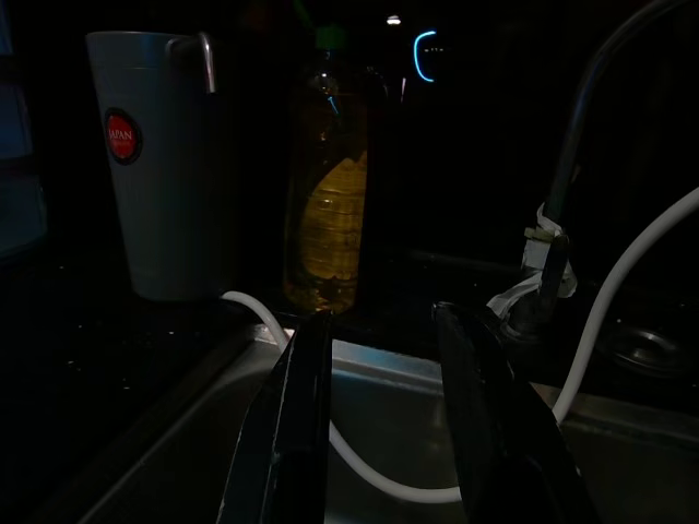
Measured from the camera, the farther of the spot at <259, 420> and the spot at <320, 69> is the spot at <320, 69>.
Measured from the camera, the farther of the spot at <441, 323> and the spot at <399, 471> is the spot at <399, 471>.
The depth at the spot at <614, 448> is 35 cm.
Looking through the camera, the spot at <158, 210> is about 39 cm away.
